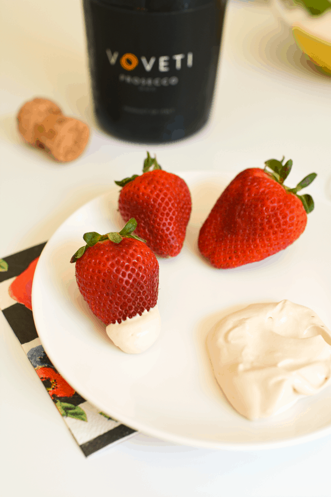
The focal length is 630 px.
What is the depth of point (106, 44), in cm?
40.8
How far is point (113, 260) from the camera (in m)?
0.30
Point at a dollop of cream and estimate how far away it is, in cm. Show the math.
Location: (136, 331)
Opposite edges: (113, 342), (160, 320)
Apparent span = sqrt((160 - 113)**2 + (342 - 320)**2) = 52 px
Physical span ~ 2.5 cm
Depth = focal length * physical span / apparent span = 630 * 2.5 / 52 = 30.3 cm
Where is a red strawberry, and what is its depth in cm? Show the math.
Location: (255, 217)
Opposite edges: (207, 258), (314, 173)
Apparent span = sqrt((314 - 207)**2 + (258 - 173)**2) = 137 px
Physical span ~ 7.5 cm
Depth = focal length * physical span / apparent span = 630 * 7.5 / 137 = 34.5 cm
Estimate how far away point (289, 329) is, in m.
0.31
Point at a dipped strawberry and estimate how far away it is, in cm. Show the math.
Location: (121, 286)
Opposite edges: (104, 235), (142, 351)
Apparent span = sqrt((142 - 104)**2 + (351 - 235)**2) = 122 px
Physical span ~ 5.9 cm
Depth = focal length * physical span / apparent span = 630 * 5.9 / 122 = 30.5 cm
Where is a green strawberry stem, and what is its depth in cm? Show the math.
Location: (110, 236)
Opposite edges: (70, 259), (136, 227)
Apparent span = sqrt((136 - 70)**2 + (259 - 227)**2) = 73 px
Physical span ~ 3.6 cm
Depth = focal length * physical span / apparent span = 630 * 3.6 / 73 = 31.1 cm
